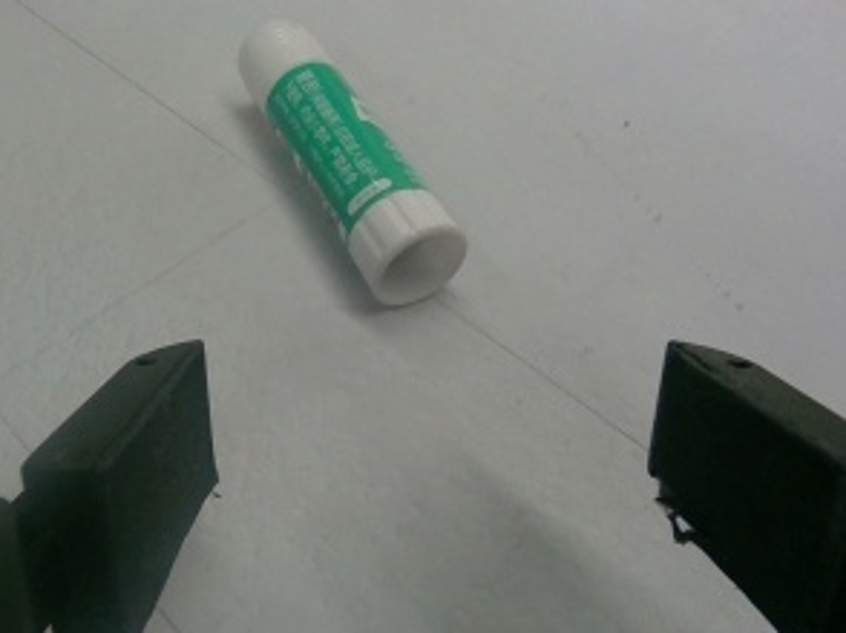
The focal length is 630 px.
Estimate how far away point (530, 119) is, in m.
0.209
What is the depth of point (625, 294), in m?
0.168
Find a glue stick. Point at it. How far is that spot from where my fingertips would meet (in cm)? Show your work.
Where the fingertips would meet: pixel (425, 381), depth ≈ 11.2 cm
Glue stick: pixel (404, 237), depth ≈ 14.1 cm
Ahead = object depth − fingertip depth = 14.1 − 11.2 = 2.9 cm
Right of the fingertips ≈ -0.2 cm
Down from the fingertips ≈ -3.1 cm
Straight-line distance = √(ahead² + right² + down²) = √(2.9² + (-0.2)² + (-3.1)²) = 4.2 cm
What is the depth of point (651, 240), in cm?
18.1
